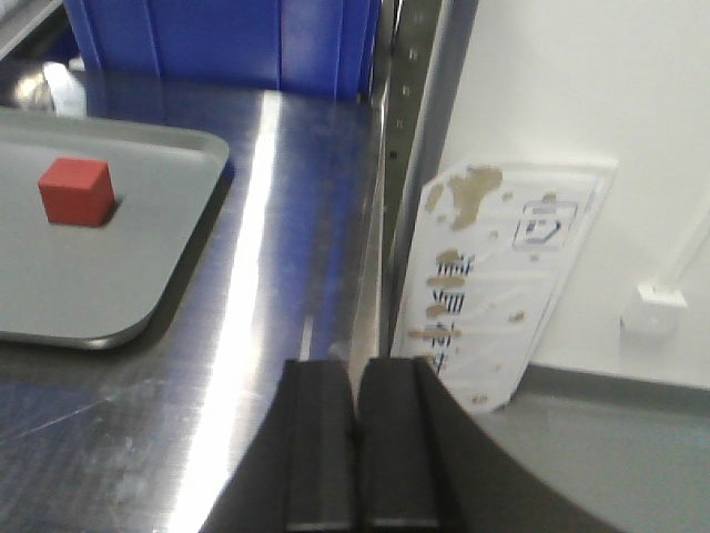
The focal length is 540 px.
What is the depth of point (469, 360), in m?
1.13
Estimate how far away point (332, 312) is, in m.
0.35
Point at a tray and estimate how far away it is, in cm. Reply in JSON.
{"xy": [80, 288], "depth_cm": 33.6}
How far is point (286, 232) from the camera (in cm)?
40.5
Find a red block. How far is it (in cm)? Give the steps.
Pixel: (74, 188)
Edges: (74, 224), (78, 159)
Size in the image = √((78 - 74)² + (224 - 159)²) = 65 px
Actual size ≈ 4.5 cm
Distance from the camera = focal length · actual size / size in the image = 540 · 4.5 / 65 = 37.4 cm
